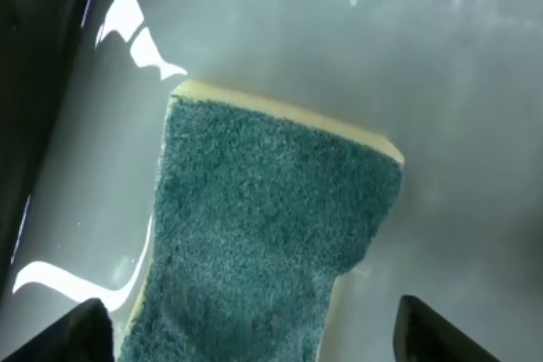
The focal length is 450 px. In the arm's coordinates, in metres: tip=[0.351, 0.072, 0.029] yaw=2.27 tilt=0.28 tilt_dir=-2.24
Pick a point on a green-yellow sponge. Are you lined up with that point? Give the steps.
Green-yellow sponge: pixel (265, 231)
Going straight down, the gripper lands at: (251, 302)
Offset right in the image ~ 0.003 m
Offset up in the image ~ 0.018 m
Image right, in the arm's axes = (cos(yaw), sin(yaw)) = (cos(2.27), sin(2.27)) = (-0.644, 0.765)
Image up, in the arm's axes = (-sin(yaw), cos(yaw)) = (-0.765, -0.644)
Move = offset right * image right + offset up * image up = 0.003 * (-0.644, 0.765) + 0.018 * (-0.765, -0.644) = (-0.016, -0.009) m
New position = tip + move = (0.351, 0.072) + (-0.016, -0.009) = (0.335, 0.063) m
Distance to move = sqrt((-0.016)**2 + (-0.009)**2) = 0.018 m
Lined up (within 0.02 m)? 0.018 < 0.02, so yes
